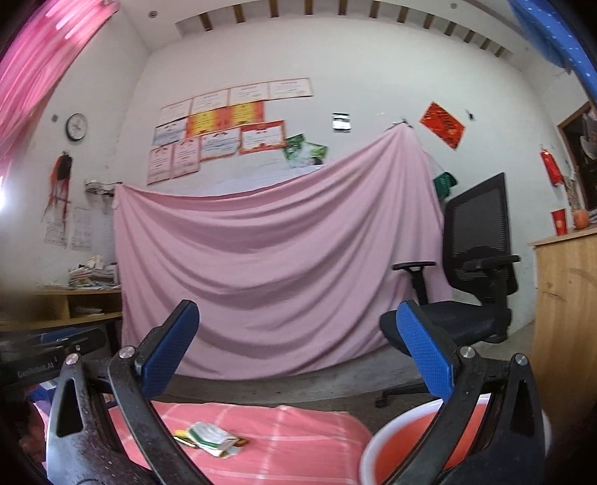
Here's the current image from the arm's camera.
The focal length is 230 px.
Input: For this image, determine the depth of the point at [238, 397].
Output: 40.5in.
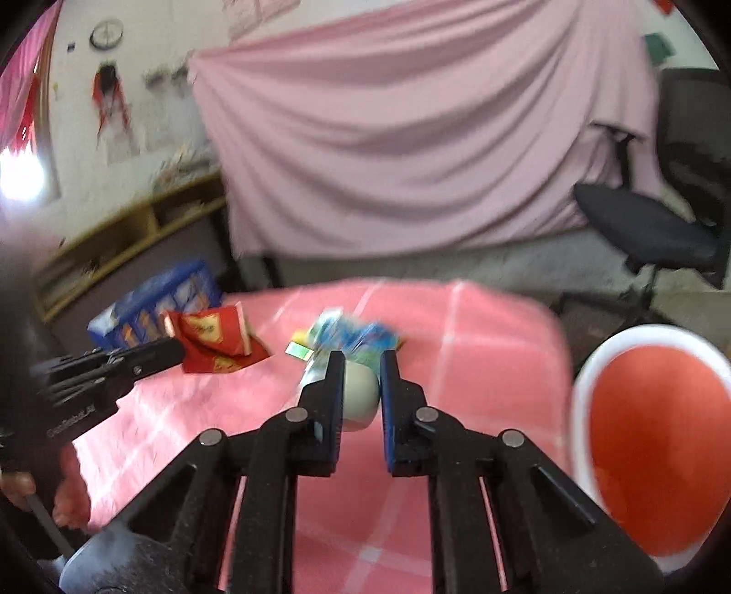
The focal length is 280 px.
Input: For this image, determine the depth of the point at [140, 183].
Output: 36.1in.
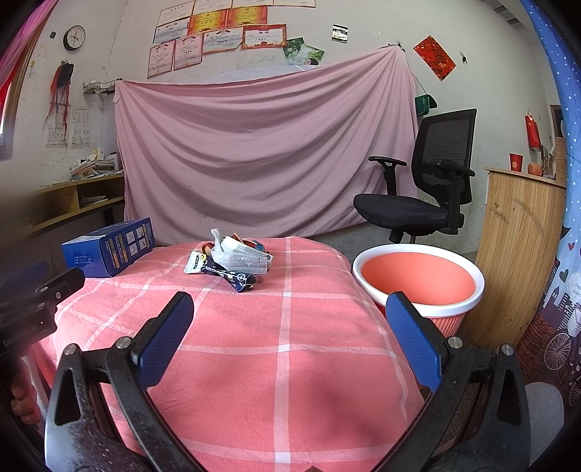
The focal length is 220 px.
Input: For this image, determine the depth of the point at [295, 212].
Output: 48.0in.
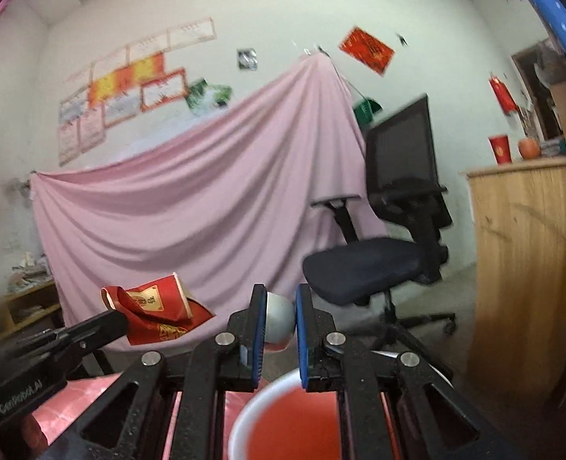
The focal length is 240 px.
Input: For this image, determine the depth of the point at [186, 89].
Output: 40.9in.
